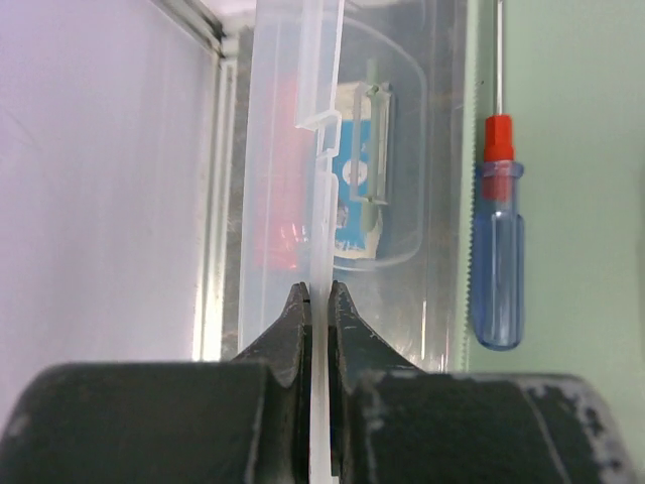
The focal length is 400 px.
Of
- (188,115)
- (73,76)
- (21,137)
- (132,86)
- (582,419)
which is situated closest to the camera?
(582,419)

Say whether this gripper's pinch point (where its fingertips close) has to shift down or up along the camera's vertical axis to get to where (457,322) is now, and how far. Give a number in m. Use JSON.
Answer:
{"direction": "down", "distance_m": 0.060}

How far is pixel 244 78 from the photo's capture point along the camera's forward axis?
509 mm

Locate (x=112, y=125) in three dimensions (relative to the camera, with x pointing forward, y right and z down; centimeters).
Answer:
(41.3, -22.8, -12.4)

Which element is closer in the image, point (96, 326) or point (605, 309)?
point (605, 309)

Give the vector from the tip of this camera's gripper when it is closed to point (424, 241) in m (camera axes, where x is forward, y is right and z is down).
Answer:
(0.262, 0.102, -0.021)

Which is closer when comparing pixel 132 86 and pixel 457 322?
pixel 457 322

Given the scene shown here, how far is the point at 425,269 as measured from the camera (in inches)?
16.10

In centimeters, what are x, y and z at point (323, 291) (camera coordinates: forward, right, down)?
(13.2, -0.2, 1.6)

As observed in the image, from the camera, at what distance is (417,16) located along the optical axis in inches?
16.99

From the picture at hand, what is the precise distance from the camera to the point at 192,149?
533 mm

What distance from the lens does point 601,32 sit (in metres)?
0.37

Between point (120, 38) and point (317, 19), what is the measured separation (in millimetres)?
316

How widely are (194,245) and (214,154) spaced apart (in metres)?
0.13

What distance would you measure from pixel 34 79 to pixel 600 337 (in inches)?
21.58

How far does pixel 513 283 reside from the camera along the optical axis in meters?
0.38

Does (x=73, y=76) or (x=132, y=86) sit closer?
(x=73, y=76)

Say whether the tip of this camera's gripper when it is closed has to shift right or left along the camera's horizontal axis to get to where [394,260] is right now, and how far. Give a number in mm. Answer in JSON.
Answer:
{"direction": "right", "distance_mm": 72}

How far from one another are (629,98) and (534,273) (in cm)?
18.0

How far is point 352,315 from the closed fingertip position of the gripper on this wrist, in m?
0.04

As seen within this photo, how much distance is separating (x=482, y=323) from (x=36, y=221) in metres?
0.42

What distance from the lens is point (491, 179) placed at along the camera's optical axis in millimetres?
387

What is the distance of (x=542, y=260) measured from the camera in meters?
0.37

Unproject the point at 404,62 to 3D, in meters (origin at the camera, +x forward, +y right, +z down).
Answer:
(0.432, 0.084, -0.199)

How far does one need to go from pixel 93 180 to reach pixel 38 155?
55mm

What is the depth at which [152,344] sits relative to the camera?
0.48m

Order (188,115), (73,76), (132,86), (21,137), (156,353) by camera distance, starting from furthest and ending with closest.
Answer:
1. (188,115)
2. (156,353)
3. (132,86)
4. (73,76)
5. (21,137)
